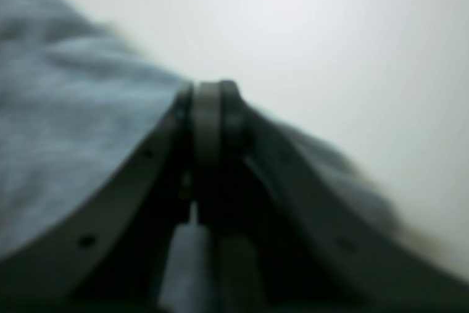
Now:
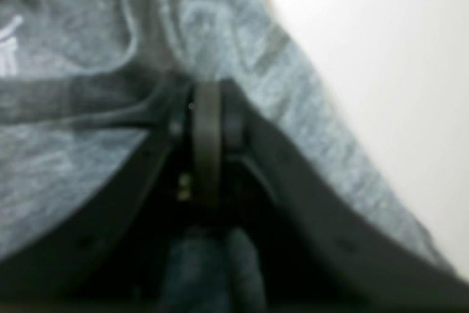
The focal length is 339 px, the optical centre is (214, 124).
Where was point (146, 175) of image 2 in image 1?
on the gripper
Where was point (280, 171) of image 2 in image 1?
on the gripper
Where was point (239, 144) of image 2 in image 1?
on the gripper
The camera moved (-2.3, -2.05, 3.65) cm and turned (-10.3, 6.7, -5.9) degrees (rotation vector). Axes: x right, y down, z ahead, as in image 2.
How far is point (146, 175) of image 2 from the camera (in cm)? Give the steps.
Match in image 1: it moves with the camera, so can't triangulate
Depth by eye ≈ 7.7 cm
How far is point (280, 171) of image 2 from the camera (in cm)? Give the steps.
Match in image 1: it moves with the camera, so can't triangulate
Depth by eye ≈ 7.7 cm
